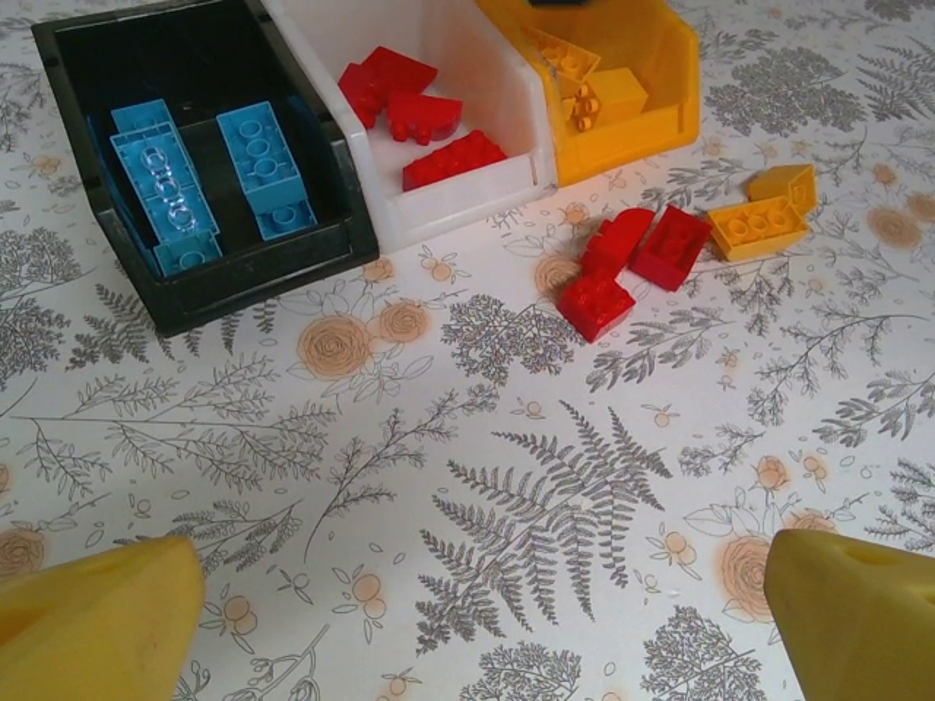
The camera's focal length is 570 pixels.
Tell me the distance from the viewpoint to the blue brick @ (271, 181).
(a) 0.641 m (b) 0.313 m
(b)
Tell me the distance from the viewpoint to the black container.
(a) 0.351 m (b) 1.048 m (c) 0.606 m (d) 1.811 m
(a)
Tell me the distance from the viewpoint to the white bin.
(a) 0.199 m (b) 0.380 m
(b)
